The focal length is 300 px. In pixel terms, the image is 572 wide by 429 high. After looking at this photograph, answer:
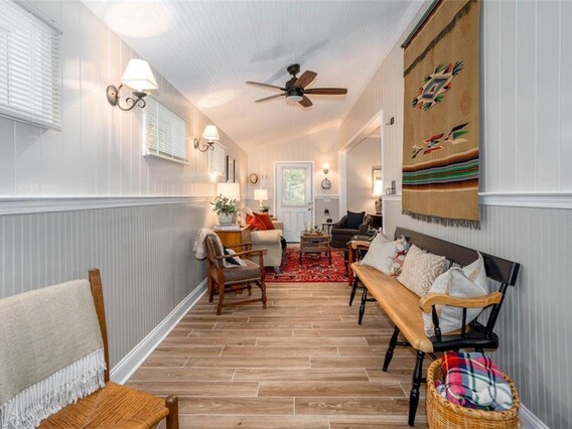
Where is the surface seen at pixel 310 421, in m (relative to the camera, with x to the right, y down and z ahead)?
(0.14, 1.16, 1.69)

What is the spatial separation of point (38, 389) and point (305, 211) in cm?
730

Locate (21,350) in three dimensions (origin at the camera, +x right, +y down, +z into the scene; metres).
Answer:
(-0.96, 0.49, 1.05)

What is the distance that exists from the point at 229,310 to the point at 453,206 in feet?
7.94

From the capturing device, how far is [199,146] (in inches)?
155

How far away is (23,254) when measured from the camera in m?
1.33

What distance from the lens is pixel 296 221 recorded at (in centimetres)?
822

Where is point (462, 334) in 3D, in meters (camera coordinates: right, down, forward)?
(0.93, 0.63, 1.63)

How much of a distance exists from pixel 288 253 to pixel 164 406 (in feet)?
18.2

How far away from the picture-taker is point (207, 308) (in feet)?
11.1

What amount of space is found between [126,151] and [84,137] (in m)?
0.45

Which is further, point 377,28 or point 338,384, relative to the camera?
point 377,28

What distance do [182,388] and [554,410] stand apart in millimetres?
2016

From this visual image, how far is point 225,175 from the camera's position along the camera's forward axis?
536 centimetres

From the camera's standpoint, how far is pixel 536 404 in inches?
61.5

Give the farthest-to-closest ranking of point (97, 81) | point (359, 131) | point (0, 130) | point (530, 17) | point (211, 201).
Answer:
point (359, 131), point (211, 201), point (97, 81), point (530, 17), point (0, 130)

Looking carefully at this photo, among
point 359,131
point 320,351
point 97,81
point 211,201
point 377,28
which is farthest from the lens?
point 359,131

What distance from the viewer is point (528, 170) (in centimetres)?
157

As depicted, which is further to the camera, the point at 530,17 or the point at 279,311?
the point at 279,311

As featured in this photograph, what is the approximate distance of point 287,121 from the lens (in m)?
6.07

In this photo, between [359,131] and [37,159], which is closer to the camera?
[37,159]

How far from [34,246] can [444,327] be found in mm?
2129

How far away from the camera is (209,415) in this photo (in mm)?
1728
